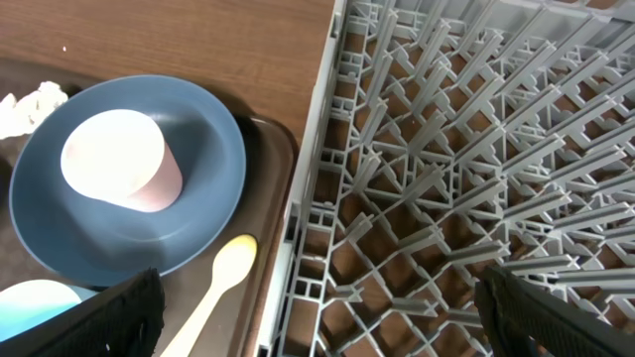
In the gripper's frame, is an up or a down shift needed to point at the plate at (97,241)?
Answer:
down
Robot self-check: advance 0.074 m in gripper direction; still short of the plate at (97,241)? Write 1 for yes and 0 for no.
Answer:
1
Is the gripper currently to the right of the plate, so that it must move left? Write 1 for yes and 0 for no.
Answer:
1
